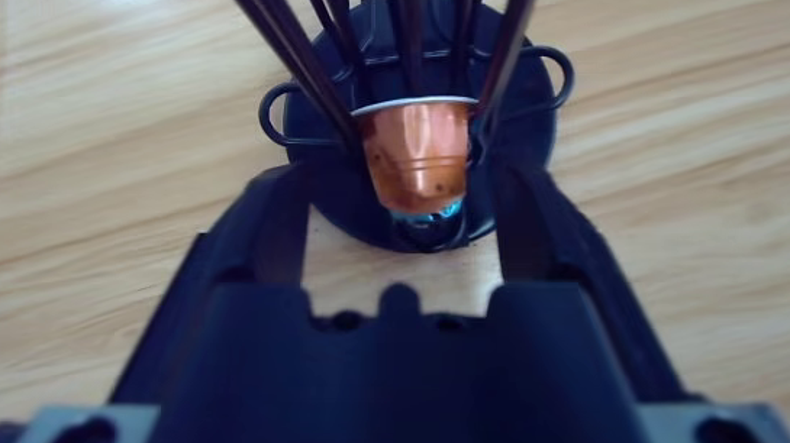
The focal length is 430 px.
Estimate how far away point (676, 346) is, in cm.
15.9
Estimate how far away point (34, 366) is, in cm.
17.4
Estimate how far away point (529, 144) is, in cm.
16.8
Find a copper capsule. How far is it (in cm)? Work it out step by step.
Pixel: (413, 138)
Endpoints: (366, 155), (467, 155)
Size in the image = 467 - 366 = 101 px
Physical size ≈ 2.6 cm
Depth = focal length * physical size / size in the image = 430 * 2.6 / 101 = 11.1 cm
